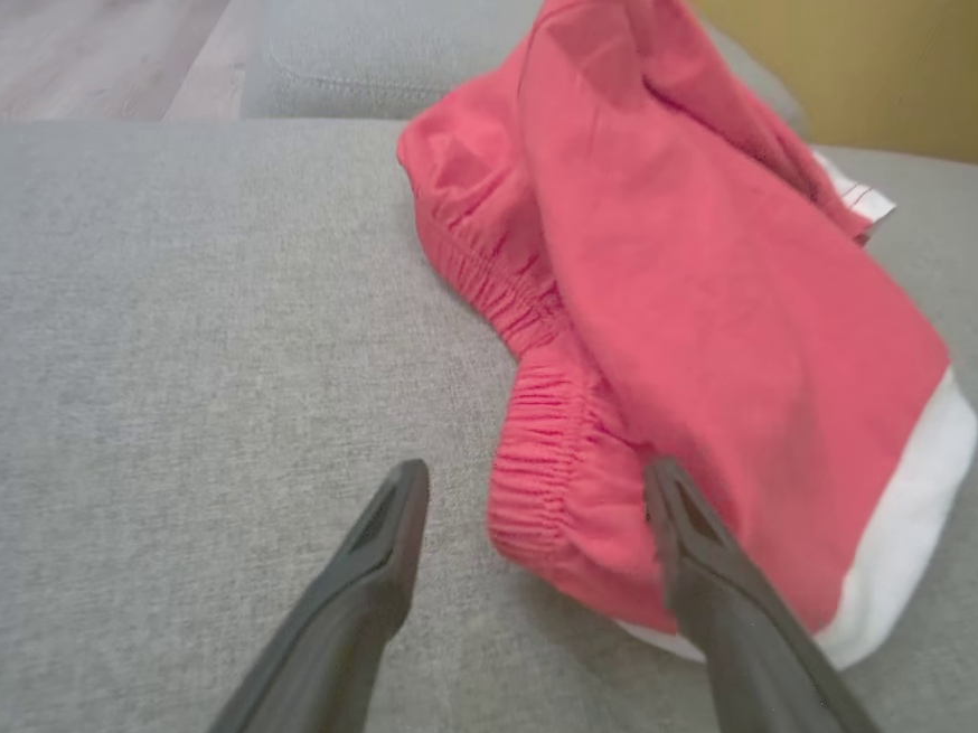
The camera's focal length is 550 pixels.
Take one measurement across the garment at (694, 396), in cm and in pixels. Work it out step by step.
Actual span ≈ 20.5 cm
Edges: (439, 103), (892, 624)
Apparent span = √((892 − 439)² + (624 − 103)²) = 690 px
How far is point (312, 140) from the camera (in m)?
0.265
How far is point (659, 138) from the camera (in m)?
0.156
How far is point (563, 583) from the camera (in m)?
0.105
